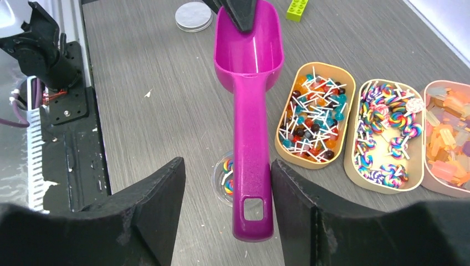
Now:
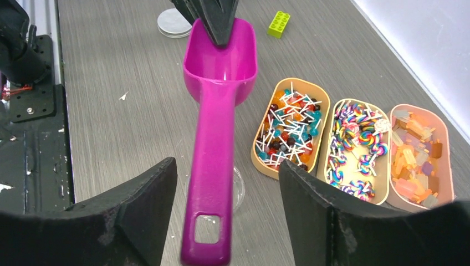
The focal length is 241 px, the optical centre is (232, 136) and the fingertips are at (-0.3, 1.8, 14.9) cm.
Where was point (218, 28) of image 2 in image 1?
[241, 14]
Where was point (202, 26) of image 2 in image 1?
[225, 14]
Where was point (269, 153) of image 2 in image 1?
[293, 140]
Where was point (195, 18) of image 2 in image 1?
[218, 6]
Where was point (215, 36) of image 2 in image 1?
[239, 23]
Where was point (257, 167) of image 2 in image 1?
[282, 155]
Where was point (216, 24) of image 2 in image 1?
[240, 10]
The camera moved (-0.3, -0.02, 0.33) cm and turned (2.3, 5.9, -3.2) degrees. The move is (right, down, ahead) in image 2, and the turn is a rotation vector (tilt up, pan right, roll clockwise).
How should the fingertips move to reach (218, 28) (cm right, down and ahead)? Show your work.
In image 1: (241, 14)
Lens distortion: small
With the camera's turn undone = (241, 14) rotated by (-2.3, -5.9, 3.2) degrees = (223, 26)
Shift in x = 223 - 218 = 5 px, too small to triangulate
Depth by eye ≈ 22.8 cm
Right of the camera = (x - centre x) · depth / focal length = (218 - 232) · 22.8 / 241 = -1.3 cm
Down from the camera = (y - centre y) · depth / focal length = (28 - 136) · 22.8 / 241 = -10.2 cm
From the fingertips = (right, down, depth) - fingertips = (-1.3, -10.2, 22.8) - (-0.3, 1.8, 14.9) = (-1.0, -12.0, 7.9) cm
Is that point where the fingertips would close? no
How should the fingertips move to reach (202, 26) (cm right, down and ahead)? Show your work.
In image 1: (225, 14)
Lens distortion: small
With the camera's turn undone = (225, 14) rotated by (-2.3, -5.9, 3.2) degrees = (207, 24)
Shift in x = 207 - 202 = 5 px, too small to triangulate
Depth by eye ≈ 22.8 cm
Right of the camera = (x - centre x) · depth / focal length = (202 - 232) · 22.8 / 241 = -2.8 cm
Down from the camera = (y - centre y) · depth / focal length = (26 - 136) · 22.8 / 241 = -10.4 cm
From the fingertips = (right, down, depth) - fingertips = (-2.8, -10.4, 22.8) - (-0.3, 1.8, 14.9) = (-2.5, -12.2, 7.9) cm
Is that point where the fingertips would close? no
